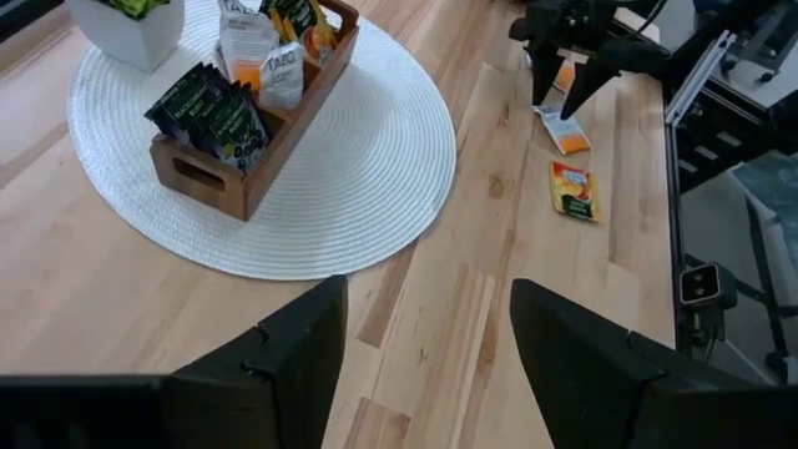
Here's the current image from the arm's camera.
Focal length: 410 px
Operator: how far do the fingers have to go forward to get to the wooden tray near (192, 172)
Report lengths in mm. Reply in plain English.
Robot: The approach depth from the fingertips to the wooden tray near (192, 172) is about 217 mm.
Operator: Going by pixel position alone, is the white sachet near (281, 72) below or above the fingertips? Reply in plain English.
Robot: In the image, the white sachet near (281, 72) is above the fingertips.
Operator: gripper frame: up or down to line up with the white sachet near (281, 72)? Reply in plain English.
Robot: For pointing at the white sachet near (281, 72), the required vertical shift in the gripper's own frame is up.
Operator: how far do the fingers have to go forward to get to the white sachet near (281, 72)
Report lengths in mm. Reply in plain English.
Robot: The approach depth from the fingertips to the white sachet near (281, 72) is about 281 mm.
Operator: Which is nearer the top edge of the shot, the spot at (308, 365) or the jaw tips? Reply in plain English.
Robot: The jaw tips are closer to the top edge than the spot at (308, 365).
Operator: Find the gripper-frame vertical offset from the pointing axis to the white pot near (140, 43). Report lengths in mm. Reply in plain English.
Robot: The gripper's vertical error to the white pot near (140, 43), expressed in its own frame, is 88 mm up.
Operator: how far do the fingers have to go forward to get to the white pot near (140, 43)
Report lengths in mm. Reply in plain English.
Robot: The approach depth from the fingertips to the white pot near (140, 43) is about 280 mm.
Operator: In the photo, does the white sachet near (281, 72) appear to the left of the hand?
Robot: yes
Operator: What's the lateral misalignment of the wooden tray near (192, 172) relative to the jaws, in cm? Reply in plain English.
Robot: The arm's lateral step to align the jaws with the wooden tray near (192, 172) is 17.7 cm to the left.
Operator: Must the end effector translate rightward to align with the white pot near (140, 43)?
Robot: no
